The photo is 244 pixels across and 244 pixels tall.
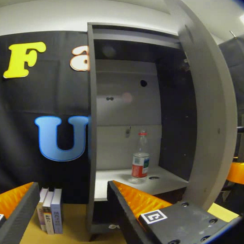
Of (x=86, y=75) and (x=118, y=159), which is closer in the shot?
(x=118, y=159)

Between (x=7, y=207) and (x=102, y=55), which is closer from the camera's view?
(x=7, y=207)

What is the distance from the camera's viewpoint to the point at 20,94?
669mm

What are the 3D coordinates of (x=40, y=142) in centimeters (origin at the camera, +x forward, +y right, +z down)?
(70.3, -44.5, 13.8)

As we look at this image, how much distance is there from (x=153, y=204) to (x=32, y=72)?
3.018ft

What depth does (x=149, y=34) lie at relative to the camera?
18.03 inches

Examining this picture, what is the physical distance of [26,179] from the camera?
667 millimetres

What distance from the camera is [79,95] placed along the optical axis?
795 millimetres

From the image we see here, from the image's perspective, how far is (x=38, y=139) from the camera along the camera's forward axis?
0.704 metres

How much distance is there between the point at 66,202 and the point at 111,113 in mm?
695

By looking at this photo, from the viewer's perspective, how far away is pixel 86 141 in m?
0.793

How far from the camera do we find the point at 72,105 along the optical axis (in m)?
0.779

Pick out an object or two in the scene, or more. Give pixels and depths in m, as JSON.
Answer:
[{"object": "cabinet", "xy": [127, 99], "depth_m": 0.695}]

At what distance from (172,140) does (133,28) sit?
54.2 cm

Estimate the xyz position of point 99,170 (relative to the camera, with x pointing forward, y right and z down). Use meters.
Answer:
(0.652, -0.095, 0.266)

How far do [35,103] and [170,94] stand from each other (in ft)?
2.385

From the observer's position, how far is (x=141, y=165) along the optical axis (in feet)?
1.672

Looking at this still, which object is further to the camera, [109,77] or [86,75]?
[86,75]
